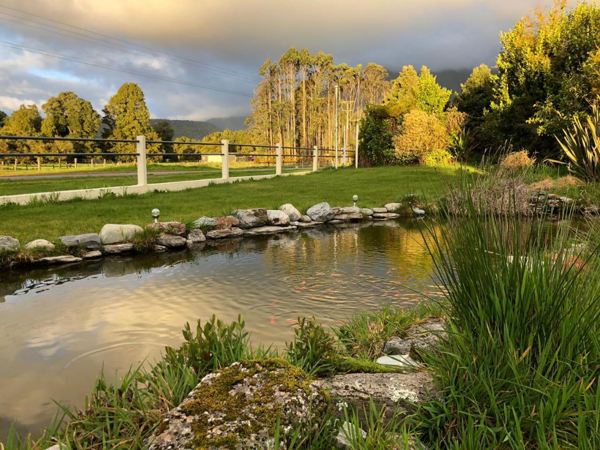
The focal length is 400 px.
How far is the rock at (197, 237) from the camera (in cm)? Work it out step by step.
Endpoints: (186, 238), (205, 238)
Real span ≈ 30.4 cm
Span in the image = 205 − 186 = 19 px
Depth = focal length × real span ÷ span in the image = 400 × 30.4 ÷ 19 = 640.0 cm
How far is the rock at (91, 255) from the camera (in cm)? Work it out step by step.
Endpoints: (81, 256), (102, 253)
Real span ≈ 27.6 cm
Span in the image = √((102 − 81)² + (256 − 253)²) = 21 px
Depth = focal length × real span ÷ span in the image = 400 × 27.6 ÷ 21 = 525.7 cm
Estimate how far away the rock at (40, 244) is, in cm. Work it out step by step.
Endpoints: (25, 245), (54, 246)
Real span ≈ 36.6 cm
Span in the image = √((54 − 25)² + (246 − 245)²) = 29 px
Depth = focal length × real span ÷ span in the image = 400 × 36.6 ÷ 29 = 504.8 cm
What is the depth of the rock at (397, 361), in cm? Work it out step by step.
Endpoints: (376, 362), (418, 362)
Real span ≈ 23.3 cm
Span in the image = 418 − 376 = 42 px
Depth = focal length × real span ÷ span in the image = 400 × 23.3 ÷ 42 = 221.9 cm
